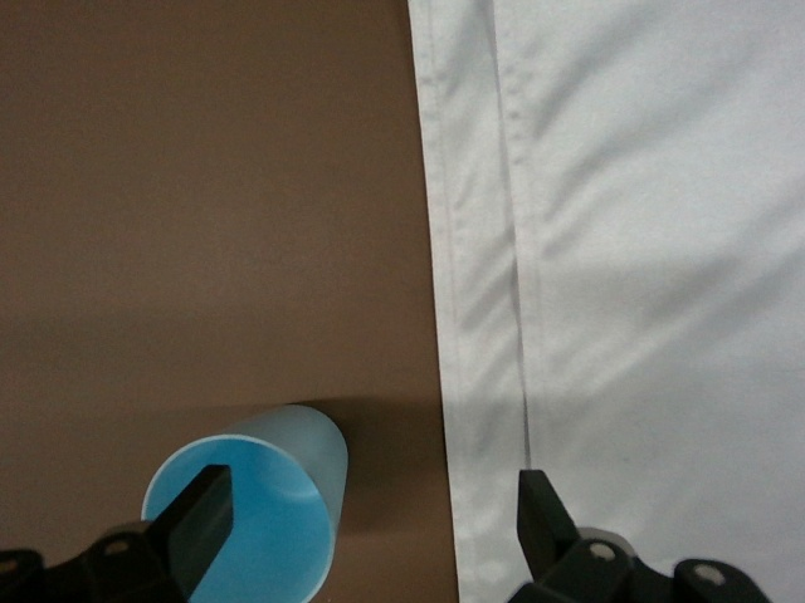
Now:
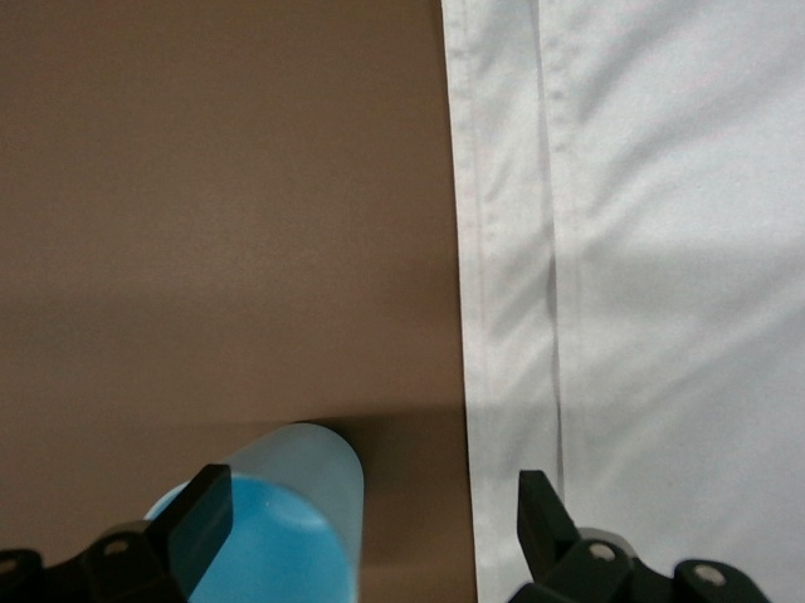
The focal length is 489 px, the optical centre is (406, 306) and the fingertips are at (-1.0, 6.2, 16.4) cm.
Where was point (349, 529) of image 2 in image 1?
[334, 499]
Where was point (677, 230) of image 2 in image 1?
[624, 231]
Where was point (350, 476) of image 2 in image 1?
[335, 451]
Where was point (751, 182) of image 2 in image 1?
[688, 188]
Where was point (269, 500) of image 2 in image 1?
[262, 473]
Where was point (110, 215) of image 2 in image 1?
[123, 228]
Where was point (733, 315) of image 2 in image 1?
[677, 306]
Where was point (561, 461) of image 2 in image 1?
[528, 440]
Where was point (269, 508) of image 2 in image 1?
[263, 481]
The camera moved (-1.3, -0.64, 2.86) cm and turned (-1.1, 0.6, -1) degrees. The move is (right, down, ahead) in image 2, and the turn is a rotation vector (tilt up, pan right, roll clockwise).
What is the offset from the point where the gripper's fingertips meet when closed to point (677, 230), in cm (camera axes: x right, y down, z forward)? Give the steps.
Same point in image 1: (624, 231)
Lens distortion: small
Corrected for the turn = (624, 231) rotated by (1.1, -0.6, 1) degrees = (620, 226)
Shift in x = 620 - 677 = -57 px
Pixels from centre = 620 - 406 = 214 px
Depth = (focal length * move right - pixels from centre * move ahead) / shift = (489 * (-1.3) - 214 * 2.86) / (-57) = (-635.7 - 612.04) / (-57) = -1247.74 / (-57) = 21.9 cm
Right of the camera = (x - centre x) * depth / focal length = (677 - 406) * 21.9 / 489 = 12.1 cm
Down from the camera = (y - centre y) * depth / focal length = (230 - 306) * 21.9 / 489 = -3.4 cm
From the fingertips = (right, down, depth) - fingertips = (12.1, -3.4, 21.9) - (-1.0, 6.2, 16.4) = (13.1, -9.6, 5.5) cm
Would closing now pinch that exact spot? no
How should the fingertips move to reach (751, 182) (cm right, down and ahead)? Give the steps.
Same point in image 1: (688, 188)
Lens distortion: small
Corrected for the turn = (688, 188) rotated by (1.1, -0.6, 1) degrees = (685, 184)
Shift in x = 685 - 751 = -66 px
Pixels from centre = 685 - 406 = 279 px
Depth = (focal length * move right - pixels from centre * move ahead) / shift = (489 * (-1.3) - 279 * 2.86) / (-66) = (-635.7 - 797.94) / (-66) = -1433.64 / (-66) = 21.7 cm
Right of the camera: about 15.5 cm
Down from the camera: about -5.6 cm
From the fingertips = (right, down, depth) - fingertips = (15.5, -5.6, 21.7) - (-1.0, 6.2, 16.4) = (16.5, -11.8, 5.3) cm
Would closing now pinch that exact spot? no
